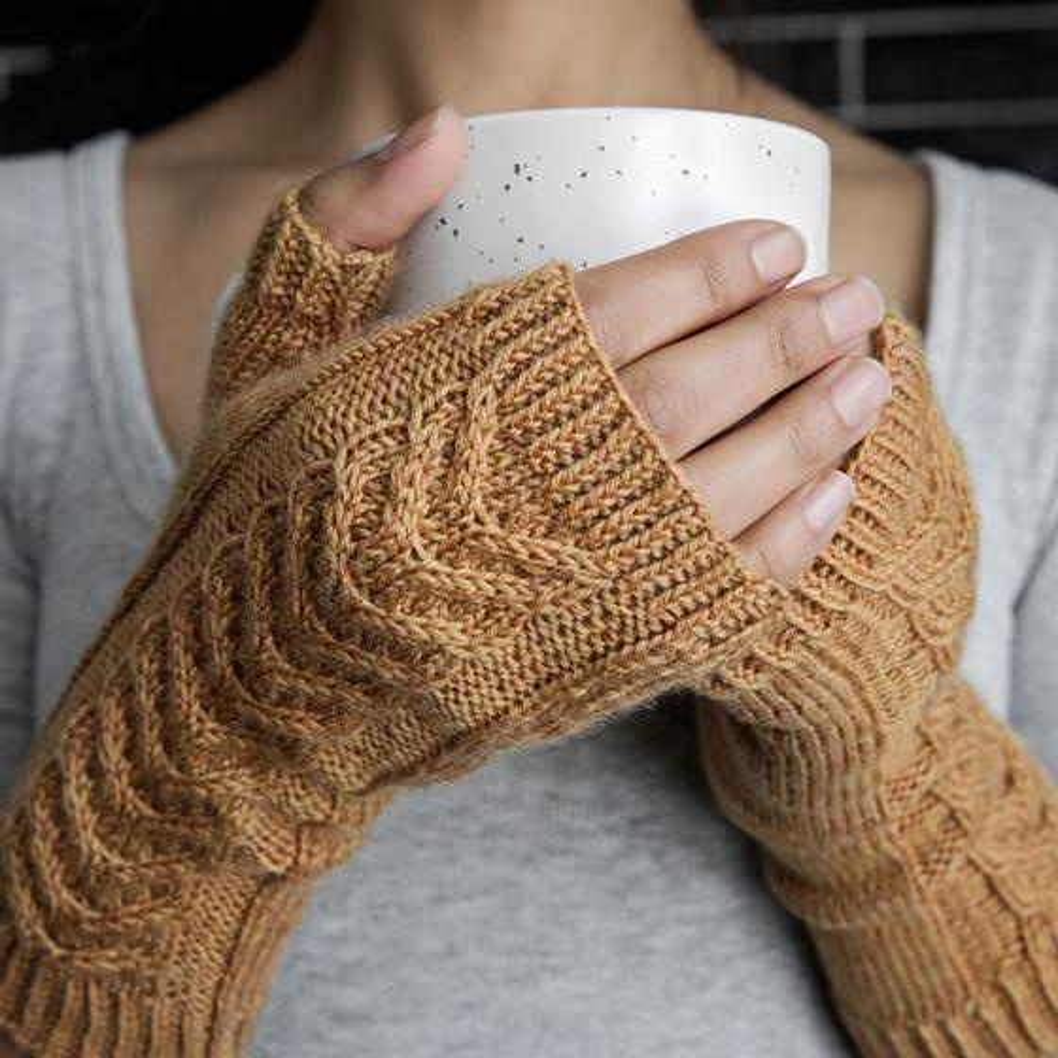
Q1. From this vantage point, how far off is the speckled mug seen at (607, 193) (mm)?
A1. About 474 mm.

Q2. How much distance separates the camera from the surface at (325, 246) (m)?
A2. The depth is 0.50 m.

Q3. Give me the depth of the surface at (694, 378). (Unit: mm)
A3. 476 mm, roughly.

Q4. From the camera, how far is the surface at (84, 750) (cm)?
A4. I'd estimate 54 cm.

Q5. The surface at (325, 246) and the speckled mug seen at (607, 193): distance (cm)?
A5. It comes to 7 cm.

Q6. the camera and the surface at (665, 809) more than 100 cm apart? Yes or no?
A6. No

